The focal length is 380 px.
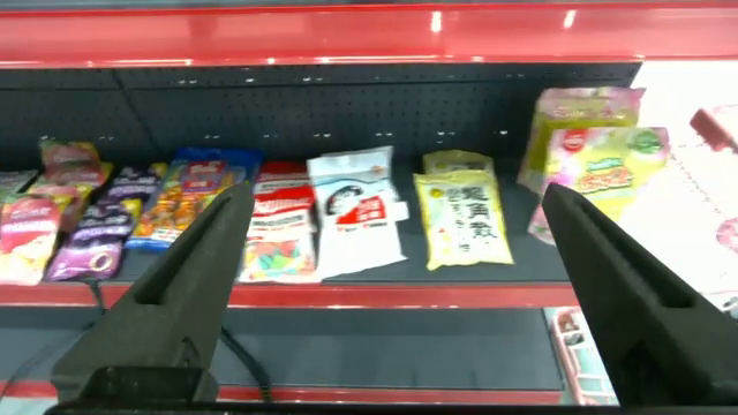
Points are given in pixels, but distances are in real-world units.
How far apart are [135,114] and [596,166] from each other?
2.620 feet

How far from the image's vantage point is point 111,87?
0.677 meters

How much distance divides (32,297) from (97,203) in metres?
0.184

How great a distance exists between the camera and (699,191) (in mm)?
556

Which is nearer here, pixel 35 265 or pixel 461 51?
pixel 461 51

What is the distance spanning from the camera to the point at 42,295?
0.631 m

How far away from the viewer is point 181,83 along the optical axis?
669 mm

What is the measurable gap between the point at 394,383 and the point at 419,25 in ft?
2.641

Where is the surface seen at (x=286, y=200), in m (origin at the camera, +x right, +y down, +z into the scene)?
(-0.138, -0.016, 0.652)

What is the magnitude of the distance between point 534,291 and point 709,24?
421 millimetres

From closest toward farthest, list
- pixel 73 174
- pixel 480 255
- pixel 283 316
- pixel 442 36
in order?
pixel 442 36
pixel 480 255
pixel 73 174
pixel 283 316

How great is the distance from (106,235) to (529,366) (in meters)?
0.919

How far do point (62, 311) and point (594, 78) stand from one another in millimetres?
1338

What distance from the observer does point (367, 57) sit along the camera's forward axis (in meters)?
0.287

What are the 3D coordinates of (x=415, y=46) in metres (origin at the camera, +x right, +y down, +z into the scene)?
(0.036, -0.122, 0.284)

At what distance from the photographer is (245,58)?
11.45 inches

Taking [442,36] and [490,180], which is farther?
[490,180]

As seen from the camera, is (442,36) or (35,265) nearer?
(442,36)

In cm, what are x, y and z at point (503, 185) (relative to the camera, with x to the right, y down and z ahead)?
(25.7, -4.6, 71.7)

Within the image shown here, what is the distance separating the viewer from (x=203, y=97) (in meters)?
0.689

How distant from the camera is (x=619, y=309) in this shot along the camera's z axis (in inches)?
3.40

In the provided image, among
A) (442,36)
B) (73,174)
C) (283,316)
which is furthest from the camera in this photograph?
(283,316)

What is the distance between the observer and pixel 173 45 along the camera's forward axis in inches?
11.32
